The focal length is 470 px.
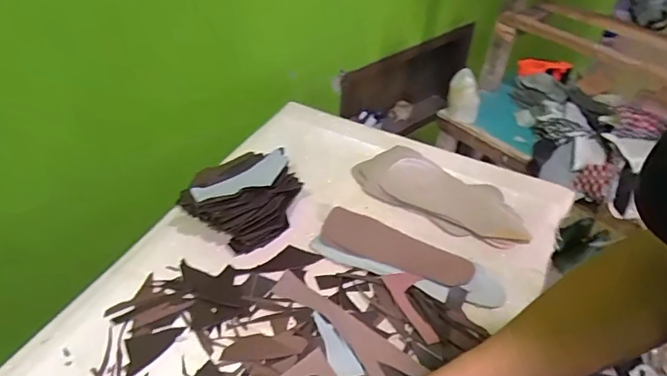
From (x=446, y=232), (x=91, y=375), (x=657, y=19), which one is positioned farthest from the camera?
(x=657, y=19)

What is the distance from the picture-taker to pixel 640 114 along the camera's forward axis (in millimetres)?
1052

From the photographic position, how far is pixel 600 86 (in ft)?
4.032

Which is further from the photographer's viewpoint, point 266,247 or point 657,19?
point 657,19

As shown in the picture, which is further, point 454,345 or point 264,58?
point 264,58

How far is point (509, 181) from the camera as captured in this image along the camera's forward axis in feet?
2.827

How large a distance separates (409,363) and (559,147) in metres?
0.701

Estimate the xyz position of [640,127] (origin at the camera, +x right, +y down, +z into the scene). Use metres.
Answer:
(0.686, -0.135, 1.053)

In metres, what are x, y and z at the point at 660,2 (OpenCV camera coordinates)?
(0.710, -0.401, 1.021)

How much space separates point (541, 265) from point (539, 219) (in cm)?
9.5

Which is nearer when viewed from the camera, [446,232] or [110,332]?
[110,332]

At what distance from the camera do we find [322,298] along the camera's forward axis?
2.264ft

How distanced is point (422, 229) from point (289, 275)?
237 mm

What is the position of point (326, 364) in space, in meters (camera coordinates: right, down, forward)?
(-0.010, 0.226, 0.601)

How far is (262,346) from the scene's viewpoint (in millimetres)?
630

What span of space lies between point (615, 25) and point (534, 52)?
0.251m

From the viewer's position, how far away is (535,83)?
129.7cm

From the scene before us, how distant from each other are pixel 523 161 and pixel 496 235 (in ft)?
1.369

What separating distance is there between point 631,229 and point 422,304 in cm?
58.9

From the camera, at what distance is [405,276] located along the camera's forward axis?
71.0 centimetres

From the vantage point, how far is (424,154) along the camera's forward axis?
0.890m

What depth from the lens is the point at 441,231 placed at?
2.569ft

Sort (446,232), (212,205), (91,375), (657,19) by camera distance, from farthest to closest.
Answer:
(657,19)
(446,232)
(212,205)
(91,375)
